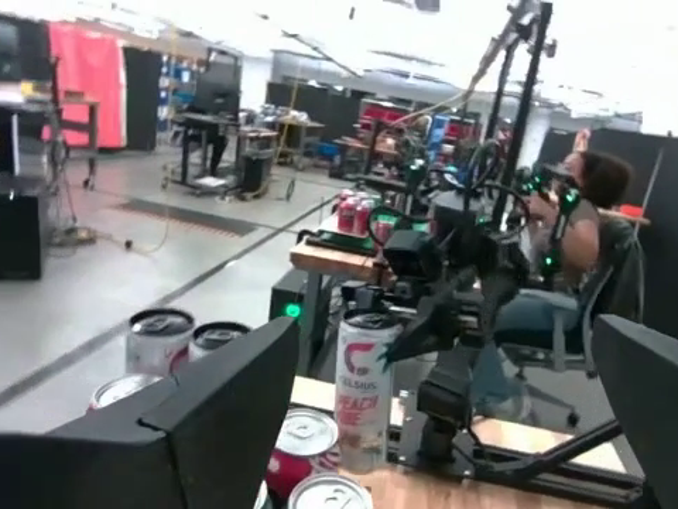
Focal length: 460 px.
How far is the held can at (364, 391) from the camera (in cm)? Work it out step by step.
Physical size ≈ 5.3 cm
Edge pixels: (337, 388), (390, 395)
Apparent size = √((390 − 337)² + (395 − 388)²) = 53 px
Depth = focal length × physical size ÷ apparent size = 460 × 5.3 ÷ 53 = 46.0 cm
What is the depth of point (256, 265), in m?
3.807
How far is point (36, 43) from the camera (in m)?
3.749
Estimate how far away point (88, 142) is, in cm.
496.5
